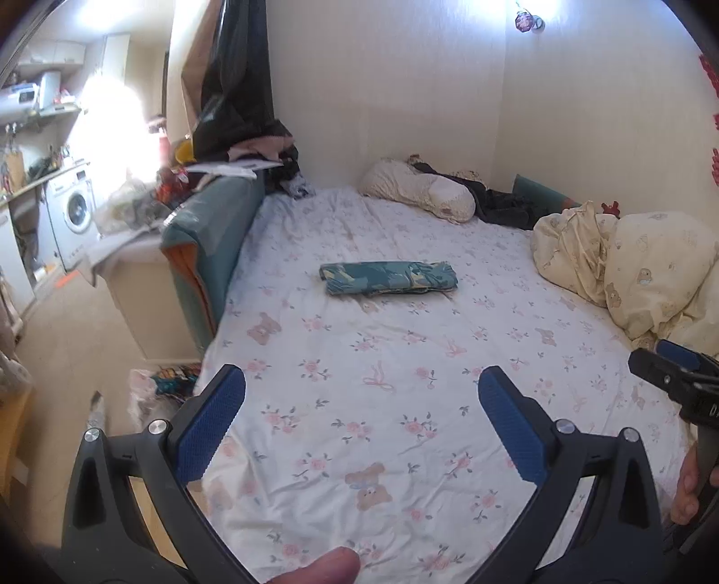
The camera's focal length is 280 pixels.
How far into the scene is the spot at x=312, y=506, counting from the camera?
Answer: 239 millimeters
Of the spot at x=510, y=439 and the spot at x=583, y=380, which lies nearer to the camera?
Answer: the spot at x=510, y=439
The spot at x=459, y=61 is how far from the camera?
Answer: 1185 millimeters
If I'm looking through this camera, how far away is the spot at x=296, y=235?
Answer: 833 millimeters
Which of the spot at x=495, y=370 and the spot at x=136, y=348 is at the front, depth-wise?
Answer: the spot at x=495, y=370
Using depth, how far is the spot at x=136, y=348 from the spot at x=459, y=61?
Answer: 2156 millimeters
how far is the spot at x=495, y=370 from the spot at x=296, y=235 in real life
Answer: 801 millimeters
